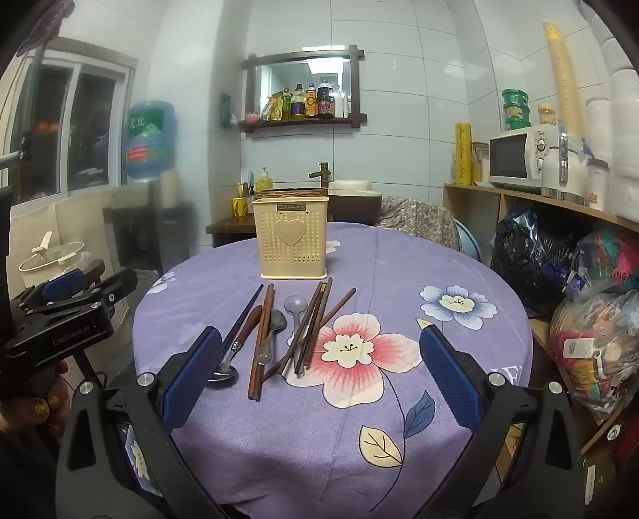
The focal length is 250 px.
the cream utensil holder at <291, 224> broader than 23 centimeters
nope
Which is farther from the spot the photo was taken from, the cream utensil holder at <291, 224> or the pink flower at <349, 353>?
The cream utensil holder, by depth.
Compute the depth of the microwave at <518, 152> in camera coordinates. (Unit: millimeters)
Roughly 690 millimeters from the viewpoint.
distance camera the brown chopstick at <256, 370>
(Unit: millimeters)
Its depth is about 238 millimeters.
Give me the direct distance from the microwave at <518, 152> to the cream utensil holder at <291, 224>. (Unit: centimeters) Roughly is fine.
About 97 centimeters, straight-line.
